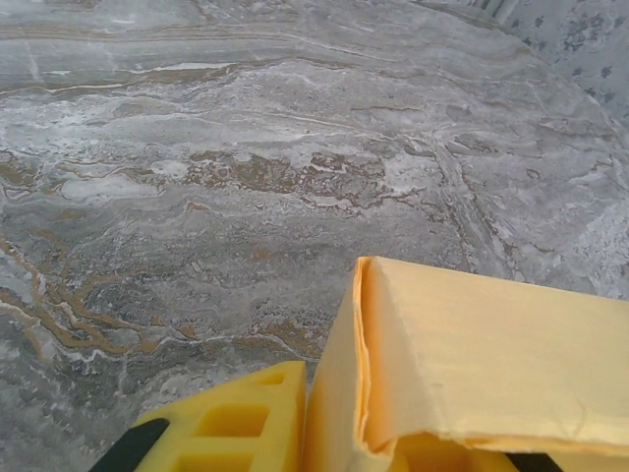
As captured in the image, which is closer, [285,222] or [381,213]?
[285,222]

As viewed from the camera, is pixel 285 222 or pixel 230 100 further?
pixel 230 100

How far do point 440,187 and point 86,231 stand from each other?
0.669 feet

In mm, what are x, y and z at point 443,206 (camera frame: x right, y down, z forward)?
(79, -19, 244)

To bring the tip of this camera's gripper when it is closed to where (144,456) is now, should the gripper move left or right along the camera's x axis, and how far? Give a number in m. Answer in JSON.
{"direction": "left", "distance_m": 0.026}

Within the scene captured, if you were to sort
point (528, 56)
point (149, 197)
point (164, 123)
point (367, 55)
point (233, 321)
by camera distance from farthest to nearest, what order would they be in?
point (528, 56) > point (367, 55) > point (164, 123) > point (149, 197) > point (233, 321)

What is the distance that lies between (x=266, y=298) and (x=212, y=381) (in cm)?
4.1

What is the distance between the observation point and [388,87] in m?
0.314

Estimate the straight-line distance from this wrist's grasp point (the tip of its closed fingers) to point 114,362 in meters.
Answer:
0.086

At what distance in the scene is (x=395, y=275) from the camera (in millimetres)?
73

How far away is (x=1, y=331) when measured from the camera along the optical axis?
0.131 m

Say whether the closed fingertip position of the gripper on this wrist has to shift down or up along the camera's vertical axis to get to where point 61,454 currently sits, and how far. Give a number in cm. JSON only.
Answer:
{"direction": "down", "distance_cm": 3.2}

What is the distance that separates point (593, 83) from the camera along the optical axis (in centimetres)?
50.4

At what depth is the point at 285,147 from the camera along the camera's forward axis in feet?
0.759

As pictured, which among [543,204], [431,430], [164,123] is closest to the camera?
[431,430]

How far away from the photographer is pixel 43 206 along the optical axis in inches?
6.36

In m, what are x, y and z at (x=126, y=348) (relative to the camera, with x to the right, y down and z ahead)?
(-0.071, 0.041, 0.140)

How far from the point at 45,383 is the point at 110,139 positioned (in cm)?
12.1

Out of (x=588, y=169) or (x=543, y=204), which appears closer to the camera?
(x=543, y=204)

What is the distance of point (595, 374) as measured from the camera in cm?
6.4

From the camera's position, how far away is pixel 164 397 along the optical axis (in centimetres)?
13.4

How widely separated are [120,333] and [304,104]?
18.5 cm

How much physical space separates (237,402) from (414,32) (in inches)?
16.65

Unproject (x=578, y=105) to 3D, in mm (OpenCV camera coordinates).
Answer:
(286, -144, 421)

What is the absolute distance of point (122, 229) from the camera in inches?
6.58

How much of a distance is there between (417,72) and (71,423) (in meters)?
0.349

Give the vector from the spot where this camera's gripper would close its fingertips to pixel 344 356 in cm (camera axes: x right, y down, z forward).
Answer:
(0.3, -1.3, -2.1)
